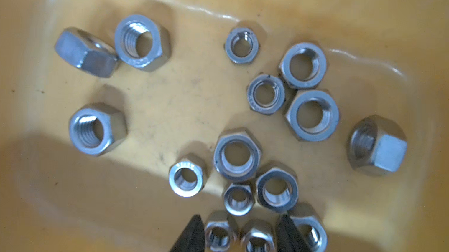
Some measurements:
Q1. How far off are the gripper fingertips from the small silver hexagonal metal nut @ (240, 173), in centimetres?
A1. 2.4 cm

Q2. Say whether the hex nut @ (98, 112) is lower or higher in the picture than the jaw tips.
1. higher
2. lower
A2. 1

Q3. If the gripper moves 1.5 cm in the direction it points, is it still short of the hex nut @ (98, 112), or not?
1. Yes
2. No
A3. 1

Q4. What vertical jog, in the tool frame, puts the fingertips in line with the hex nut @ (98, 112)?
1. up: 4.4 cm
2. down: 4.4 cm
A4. 1

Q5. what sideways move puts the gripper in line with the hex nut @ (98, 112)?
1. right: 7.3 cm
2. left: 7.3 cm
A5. 2

